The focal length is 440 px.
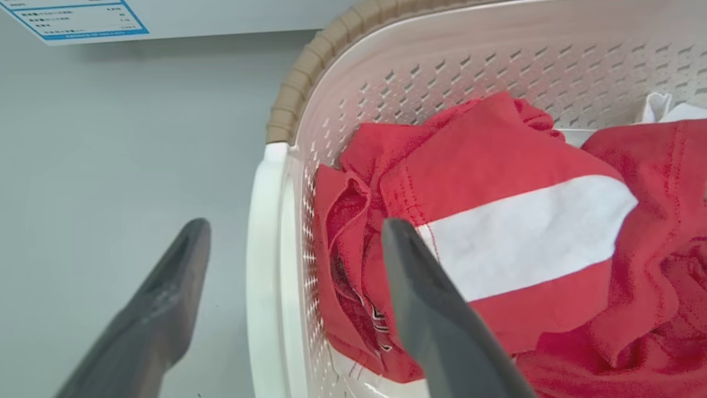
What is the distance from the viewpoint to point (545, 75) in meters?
0.239

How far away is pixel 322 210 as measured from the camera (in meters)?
0.202

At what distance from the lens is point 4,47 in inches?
11.85

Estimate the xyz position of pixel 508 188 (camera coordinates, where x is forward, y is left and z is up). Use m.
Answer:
(0.202, -0.067, 0.004)

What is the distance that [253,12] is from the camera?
0.262 m

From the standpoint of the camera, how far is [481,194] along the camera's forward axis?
205 millimetres

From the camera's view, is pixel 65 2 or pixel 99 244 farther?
pixel 99 244

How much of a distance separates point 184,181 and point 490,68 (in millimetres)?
210

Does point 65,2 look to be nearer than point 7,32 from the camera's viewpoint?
Yes

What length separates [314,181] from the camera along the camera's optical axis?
208 mm

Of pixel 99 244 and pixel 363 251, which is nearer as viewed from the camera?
pixel 363 251

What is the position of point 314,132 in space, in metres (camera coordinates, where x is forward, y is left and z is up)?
(0.192, 0.017, 0.029)

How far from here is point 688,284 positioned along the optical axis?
238 mm

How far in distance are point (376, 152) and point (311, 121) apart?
5.6 cm

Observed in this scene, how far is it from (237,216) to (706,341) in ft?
0.876

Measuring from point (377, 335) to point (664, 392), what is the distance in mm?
131

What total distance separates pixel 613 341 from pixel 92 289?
1.018ft

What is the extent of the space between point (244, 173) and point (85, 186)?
0.382 ft

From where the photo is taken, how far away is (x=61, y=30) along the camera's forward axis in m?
0.255

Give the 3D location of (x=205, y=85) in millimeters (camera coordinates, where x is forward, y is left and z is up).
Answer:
(317, 109, 84)

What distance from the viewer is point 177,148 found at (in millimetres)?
308
